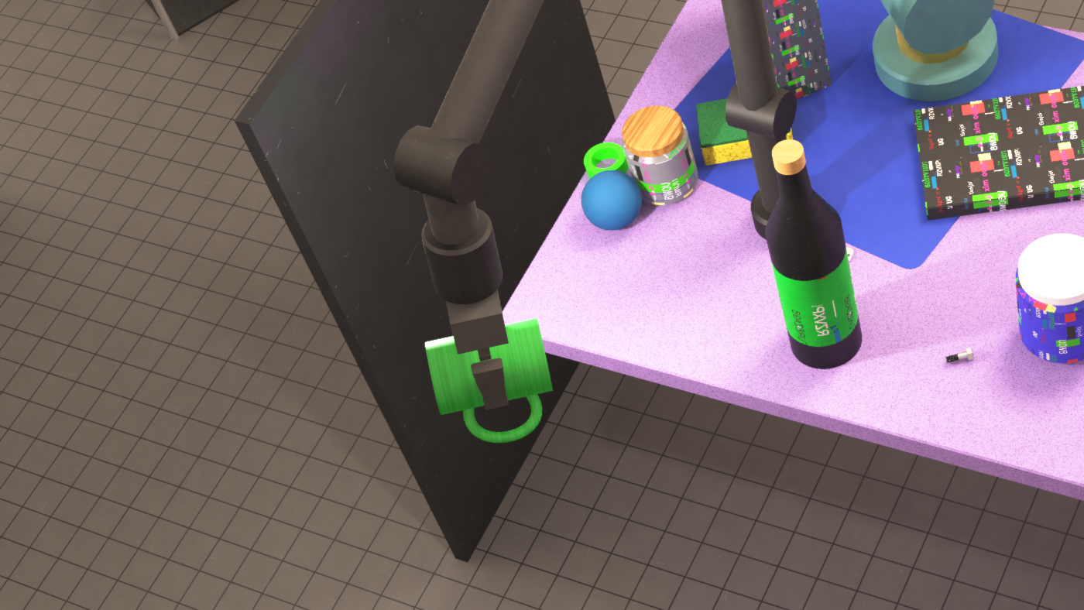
Q1. Depth to the spot at pixel x=575, y=169, please.
A1. About 9 ft.

Q2. Tell me which of the mug at x=517, y=377 and the bolt at x=960, y=356 sits nearer to the lens.
A2. The mug sits closer.

Q3. What's the distance to the ball at x=611, y=200 from the camera position?
A3. Its depth is about 7 ft.

Q4. Estimate the true distance between the ball at x=611, y=200 and the bottle at x=811, y=267.
A4. About 1 ft.

Q5. the depth at the spot at pixel x=814, y=226?
A5. Maybe 7 ft.

Q6. How far away from the viewer does the bottle at x=811, y=267 sit?
A6. The bottle at x=811, y=267 sits about 7 ft away.

Q7. Where along the depth axis is the spot at pixel x=643, y=183, counting from the camera?
A7. It's 8 ft away.

